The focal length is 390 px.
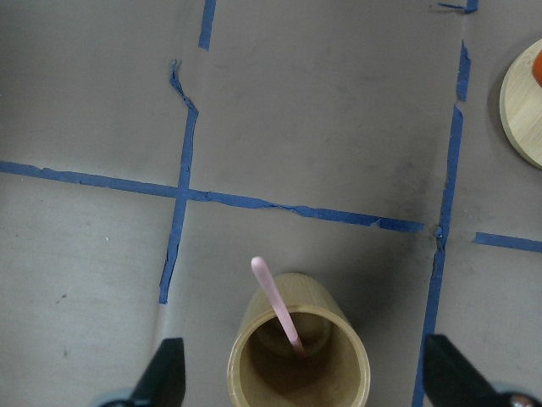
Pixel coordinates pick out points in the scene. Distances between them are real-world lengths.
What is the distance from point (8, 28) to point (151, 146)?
17.8 centimetres

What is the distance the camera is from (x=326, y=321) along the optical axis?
0.339m

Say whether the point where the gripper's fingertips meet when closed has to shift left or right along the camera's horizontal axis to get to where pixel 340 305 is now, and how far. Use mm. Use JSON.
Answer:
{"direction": "right", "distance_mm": 47}

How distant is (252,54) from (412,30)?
0.478 ft

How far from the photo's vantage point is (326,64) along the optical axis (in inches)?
14.00

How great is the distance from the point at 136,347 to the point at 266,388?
0.482 ft

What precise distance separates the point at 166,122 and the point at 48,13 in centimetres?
15.4

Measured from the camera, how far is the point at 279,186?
1.164ft

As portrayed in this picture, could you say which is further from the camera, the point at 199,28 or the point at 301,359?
the point at 199,28

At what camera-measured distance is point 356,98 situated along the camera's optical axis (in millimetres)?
354

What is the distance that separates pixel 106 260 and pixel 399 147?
0.286 m

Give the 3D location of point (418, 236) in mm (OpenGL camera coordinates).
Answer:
(127, -31, -350)

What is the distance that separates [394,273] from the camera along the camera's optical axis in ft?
1.147

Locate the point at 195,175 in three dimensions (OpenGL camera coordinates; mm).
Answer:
(-74, 24, -357)

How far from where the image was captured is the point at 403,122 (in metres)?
0.352

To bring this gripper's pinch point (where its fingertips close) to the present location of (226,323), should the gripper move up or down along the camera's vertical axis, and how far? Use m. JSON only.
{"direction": "down", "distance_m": 0.050}

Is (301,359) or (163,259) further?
(163,259)

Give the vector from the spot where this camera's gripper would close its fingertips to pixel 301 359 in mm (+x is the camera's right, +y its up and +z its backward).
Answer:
(11, -75, -174)

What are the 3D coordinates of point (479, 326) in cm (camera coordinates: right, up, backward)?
(18.1, -11.2, -34.6)

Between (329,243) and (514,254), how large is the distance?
16.4 centimetres

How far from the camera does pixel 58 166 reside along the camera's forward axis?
362 mm

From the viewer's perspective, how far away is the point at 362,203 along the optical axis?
35.2 centimetres

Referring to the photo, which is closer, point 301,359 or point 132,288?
point 301,359

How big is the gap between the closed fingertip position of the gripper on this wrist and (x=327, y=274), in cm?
19.5

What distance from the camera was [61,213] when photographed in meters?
0.361
